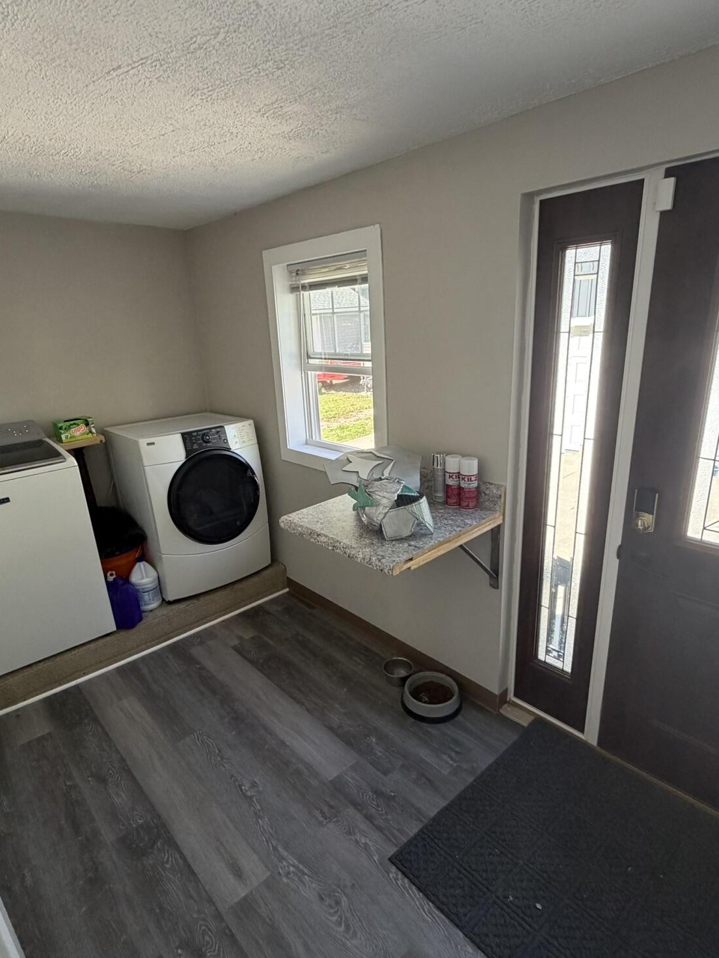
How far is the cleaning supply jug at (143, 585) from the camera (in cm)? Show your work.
Opposite edges: (137, 561), (156, 608)
Real size ≈ 29.6 cm
Size in the image = sqrt((156 - 137)^2 + (608 - 561)^2) = 51 px
Focal length ≈ 540 px
Depth = focal length * real size / size in the image = 540 * 29.6 / 51 = 313.4 cm
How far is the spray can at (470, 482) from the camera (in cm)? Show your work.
Opposite edges: (469, 456), (468, 509)
Real size ≈ 21.7 cm
Size in the image = sqrt((469 - 468)^2 + (509 - 456)^2) = 53 px
Depth = focal length * real size / size in the image = 540 * 21.7 / 53 = 221.1 cm
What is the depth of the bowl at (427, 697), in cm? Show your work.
Opposite edges: (401, 697), (461, 697)
Real size ≈ 28.0 cm
Size in the image = 461 - 401 = 60 px
Depth = focal length * real size / size in the image = 540 * 28.0 / 60 = 252.0 cm
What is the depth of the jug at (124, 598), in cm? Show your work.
Opposite edges: (113, 573), (126, 630)
Real size ≈ 32.0 cm
Size in the image = sqrt((126 - 113)^2 + (630 - 573)^2) = 58 px
Depth = focal length * real size / size in the image = 540 * 32.0 / 58 = 297.9 cm
